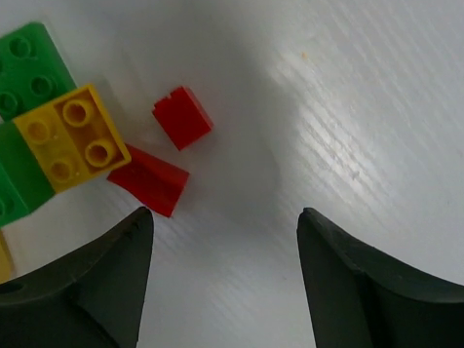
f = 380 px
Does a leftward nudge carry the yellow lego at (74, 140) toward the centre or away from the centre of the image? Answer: Away from the centre
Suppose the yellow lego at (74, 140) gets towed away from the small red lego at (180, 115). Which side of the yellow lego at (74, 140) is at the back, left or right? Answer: Right
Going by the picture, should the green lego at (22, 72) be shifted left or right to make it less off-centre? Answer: Right
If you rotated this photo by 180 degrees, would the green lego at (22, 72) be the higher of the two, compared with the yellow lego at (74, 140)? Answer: No
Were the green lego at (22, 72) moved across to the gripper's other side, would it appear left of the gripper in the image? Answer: No
